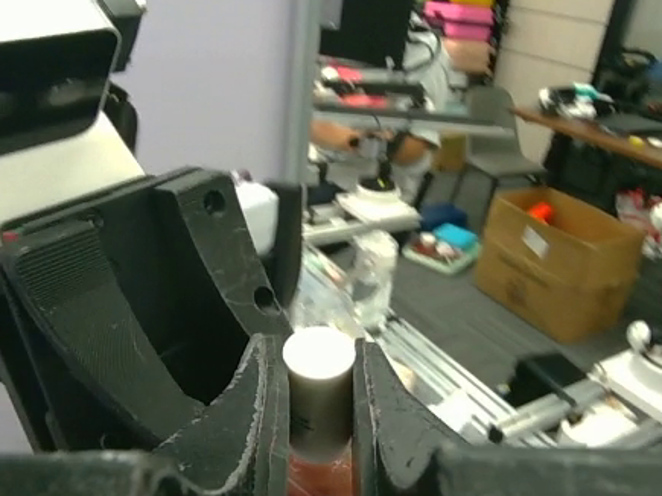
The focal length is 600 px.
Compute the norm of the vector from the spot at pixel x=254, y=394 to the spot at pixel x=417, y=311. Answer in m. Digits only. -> 2.68
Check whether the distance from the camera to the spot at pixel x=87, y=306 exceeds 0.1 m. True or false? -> True.
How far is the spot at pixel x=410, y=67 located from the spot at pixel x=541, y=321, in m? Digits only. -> 2.05
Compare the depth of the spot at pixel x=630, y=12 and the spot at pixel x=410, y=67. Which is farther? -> spot at pixel x=630, y=12
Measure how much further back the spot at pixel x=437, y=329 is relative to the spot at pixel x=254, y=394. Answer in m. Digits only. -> 2.52
